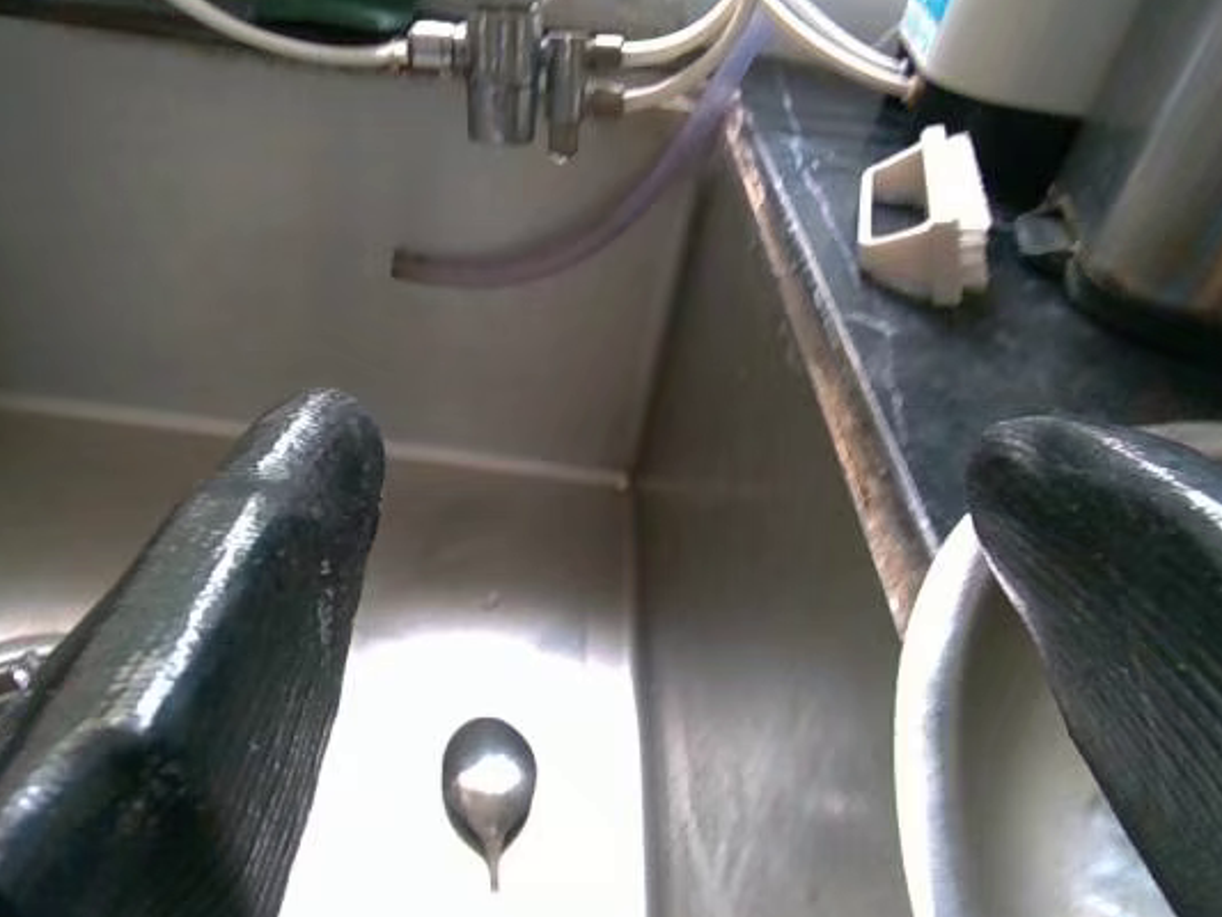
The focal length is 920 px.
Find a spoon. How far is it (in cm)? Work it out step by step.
Location: (487, 755)
Opposite edges: (489, 718), (489, 876)
Size in pixels = 876 − 718 = 158 px
Real size ≈ 6.7 cm
Distance = focal length × real size / size in pixels = 920 × 6.7 / 158 = 39.0 cm
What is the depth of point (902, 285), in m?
0.263
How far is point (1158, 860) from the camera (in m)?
0.075
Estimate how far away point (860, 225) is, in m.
0.280
